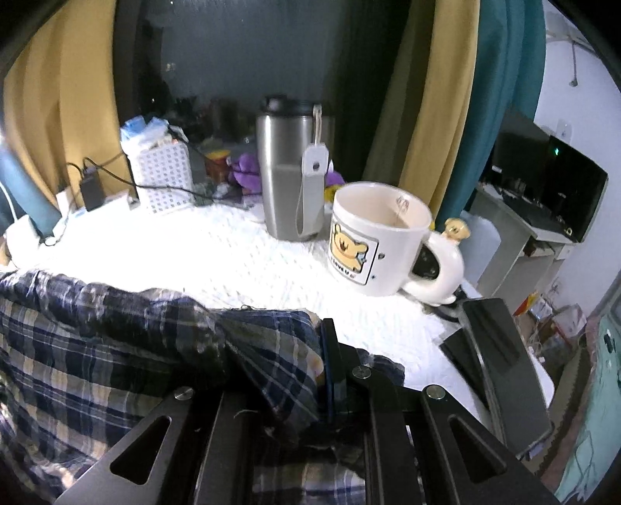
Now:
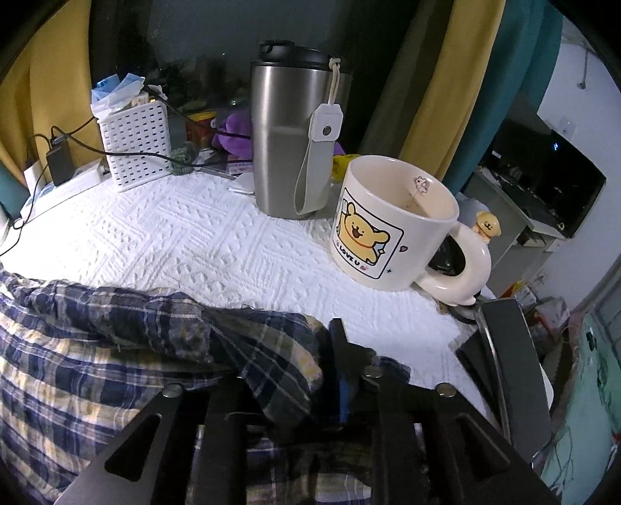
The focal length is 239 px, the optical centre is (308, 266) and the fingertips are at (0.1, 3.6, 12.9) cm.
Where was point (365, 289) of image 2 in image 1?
[355, 294]
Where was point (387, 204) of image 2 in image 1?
[363, 221]
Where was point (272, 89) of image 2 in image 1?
[272, 136]
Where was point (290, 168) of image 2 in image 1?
[291, 198]
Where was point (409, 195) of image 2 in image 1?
[394, 214]
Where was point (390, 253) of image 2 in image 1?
[371, 261]
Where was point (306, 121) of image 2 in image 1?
[299, 159]
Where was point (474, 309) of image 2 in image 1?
[456, 307]
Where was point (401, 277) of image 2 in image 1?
[386, 282]
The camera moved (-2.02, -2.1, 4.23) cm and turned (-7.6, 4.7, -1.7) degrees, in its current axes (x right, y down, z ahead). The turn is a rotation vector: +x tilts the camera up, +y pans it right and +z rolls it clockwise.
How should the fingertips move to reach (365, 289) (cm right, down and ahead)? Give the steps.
Match in image 1: (355, 294)
Lens distortion: small
Corrected for the turn = (355, 294) rotated by (7.6, -4.7, 1.7) degrees = (334, 263)
Shift in x = 334 - 365 = -31 px
Pixels from centre = 334 - 308 = 26 px
Depth = (focal length · move right - pixels from centre · move ahead) / shift = (239 · (-2.02) - 26 · 4.23) / (-31) = (-482.78 - 109.98) / (-31) = -592.76 / (-31) = 19.1 cm
Right of the camera ≈ 4.7 cm
Down from the camera ≈ 1.9 cm
From the fingertips = (right, down, depth) - fingertips = (4.7, 1.9, 19.1) - (0.1, 3.6, 12.9) = (4.6, -1.7, 6.2) cm
Between the fingers? no
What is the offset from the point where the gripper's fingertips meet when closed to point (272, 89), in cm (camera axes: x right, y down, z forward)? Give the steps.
Match in image 1: (272, 136)
Lens distortion: too large to triangulate
Estimated depth ≈ 14.4 cm
Right of the camera ≈ -2.7 cm
Down from the camera ≈ -13.4 cm
From the fingertips = (right, down, depth) - fingertips = (-2.7, -13.4, 14.4) - (0.1, 3.6, 12.9) = (-2.8, -17.0, 1.5) cm
Between the fingers? no
